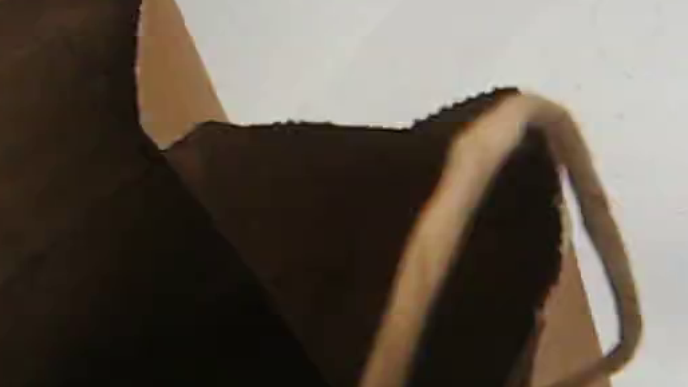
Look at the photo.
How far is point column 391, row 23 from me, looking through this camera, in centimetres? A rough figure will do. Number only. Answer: 63
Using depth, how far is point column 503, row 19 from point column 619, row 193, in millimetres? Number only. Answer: 128
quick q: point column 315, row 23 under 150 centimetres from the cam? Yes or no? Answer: Yes.
